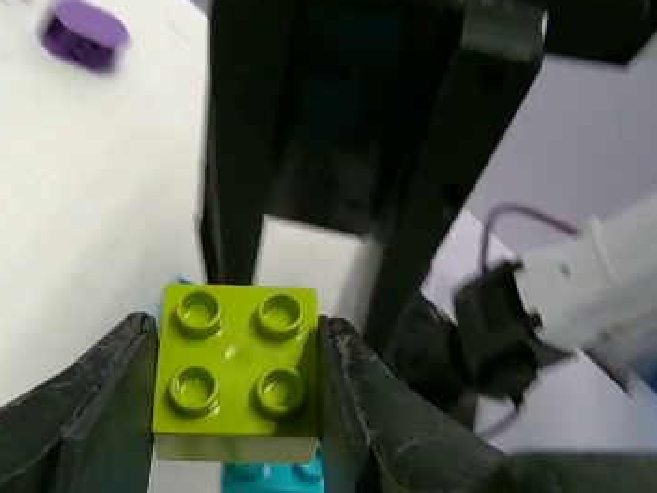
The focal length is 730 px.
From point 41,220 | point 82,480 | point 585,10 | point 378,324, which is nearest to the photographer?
point 82,480

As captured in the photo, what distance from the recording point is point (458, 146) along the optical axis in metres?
0.19

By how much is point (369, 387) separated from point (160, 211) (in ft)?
1.53

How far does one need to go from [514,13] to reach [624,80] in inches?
24.19

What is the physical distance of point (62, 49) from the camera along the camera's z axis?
0.55 m

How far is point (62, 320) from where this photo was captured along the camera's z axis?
443 millimetres

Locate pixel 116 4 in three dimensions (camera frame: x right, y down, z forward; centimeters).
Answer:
(-19.0, -21.6, 63.8)

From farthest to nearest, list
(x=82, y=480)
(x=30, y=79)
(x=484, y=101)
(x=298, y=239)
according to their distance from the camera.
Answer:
(x=298, y=239)
(x=30, y=79)
(x=484, y=101)
(x=82, y=480)

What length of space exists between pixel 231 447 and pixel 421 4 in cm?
11.2

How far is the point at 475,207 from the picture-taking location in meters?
0.86

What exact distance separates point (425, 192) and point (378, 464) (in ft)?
0.42

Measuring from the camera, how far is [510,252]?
88.0 centimetres

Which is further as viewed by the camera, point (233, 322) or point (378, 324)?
point (378, 324)

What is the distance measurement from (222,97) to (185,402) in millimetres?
86

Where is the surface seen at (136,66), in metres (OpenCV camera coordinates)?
(-0.164, -0.154, 0.614)

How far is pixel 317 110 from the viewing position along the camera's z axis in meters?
0.21

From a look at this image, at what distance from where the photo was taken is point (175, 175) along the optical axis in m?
0.58

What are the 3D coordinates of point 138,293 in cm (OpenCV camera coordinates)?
(-13.1, 3.2, 49.4)

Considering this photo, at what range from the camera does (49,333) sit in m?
0.43

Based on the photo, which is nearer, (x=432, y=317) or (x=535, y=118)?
(x=432, y=317)

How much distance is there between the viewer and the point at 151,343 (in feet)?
0.42

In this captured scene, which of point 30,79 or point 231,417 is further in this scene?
point 30,79

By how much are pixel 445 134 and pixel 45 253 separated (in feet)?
1.14
